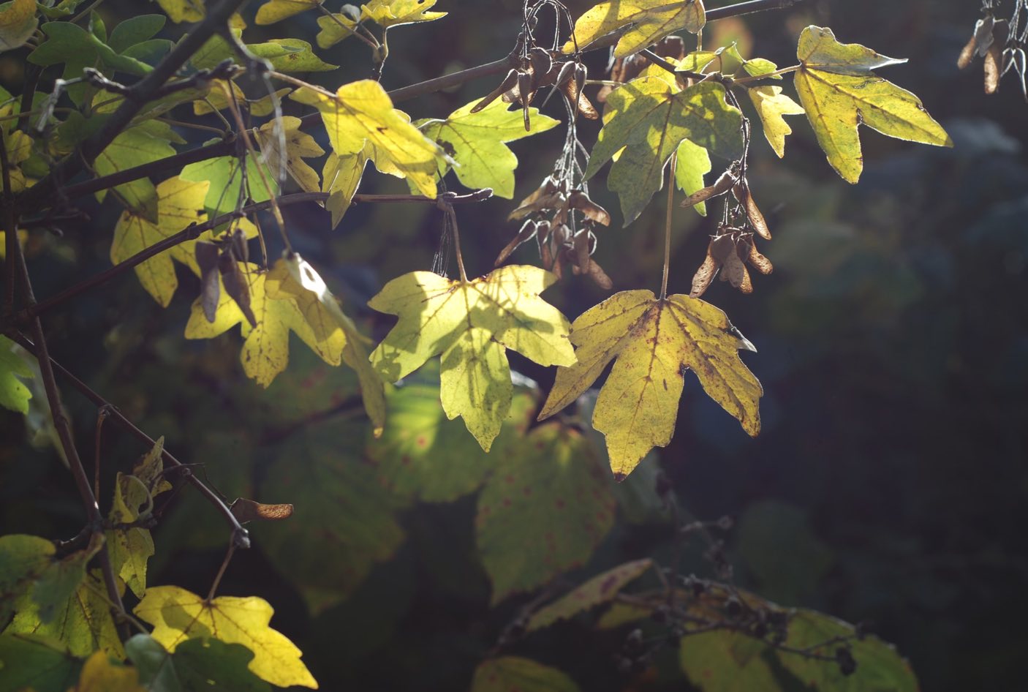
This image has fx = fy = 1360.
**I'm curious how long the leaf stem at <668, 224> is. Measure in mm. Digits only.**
46

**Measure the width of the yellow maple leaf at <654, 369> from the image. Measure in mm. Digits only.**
63

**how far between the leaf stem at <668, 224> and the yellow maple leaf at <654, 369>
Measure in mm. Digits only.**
45

